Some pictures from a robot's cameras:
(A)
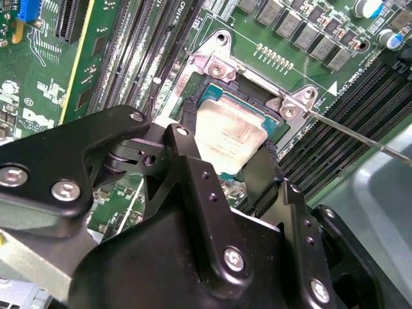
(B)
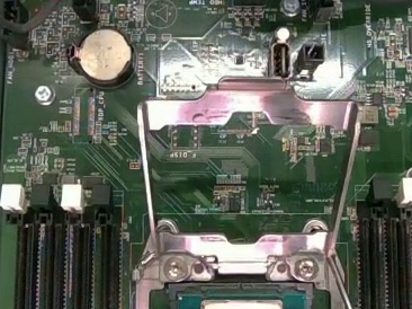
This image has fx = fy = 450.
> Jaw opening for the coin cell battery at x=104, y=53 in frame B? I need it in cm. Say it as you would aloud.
Two centimetres.
